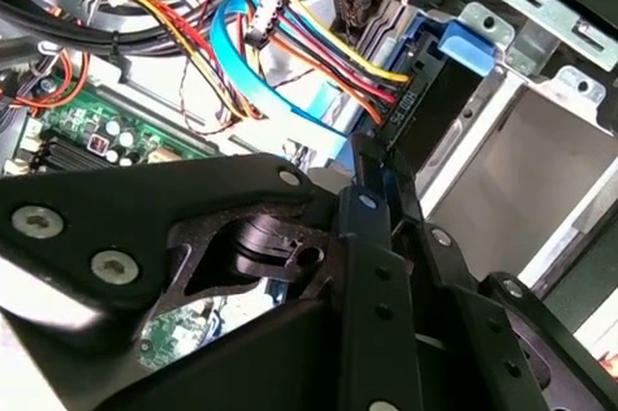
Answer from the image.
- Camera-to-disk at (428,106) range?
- 16.3 cm
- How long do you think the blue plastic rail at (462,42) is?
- 1.8 cm
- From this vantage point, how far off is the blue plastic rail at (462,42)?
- 14.7 cm
